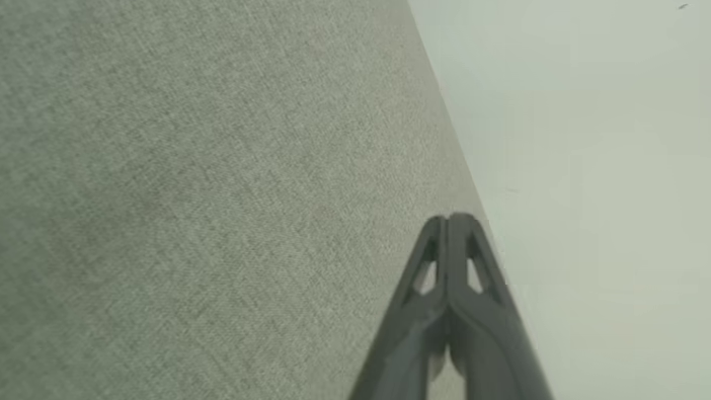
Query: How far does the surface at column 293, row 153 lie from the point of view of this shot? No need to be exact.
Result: about 22 cm
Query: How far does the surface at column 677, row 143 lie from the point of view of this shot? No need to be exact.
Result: about 43 cm
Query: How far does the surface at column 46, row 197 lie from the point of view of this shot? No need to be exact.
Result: about 14 cm
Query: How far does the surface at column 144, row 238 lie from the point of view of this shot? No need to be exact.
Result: about 16 cm
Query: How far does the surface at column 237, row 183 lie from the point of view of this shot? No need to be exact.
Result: about 20 cm
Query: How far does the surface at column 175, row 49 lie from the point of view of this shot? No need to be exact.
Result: about 19 cm
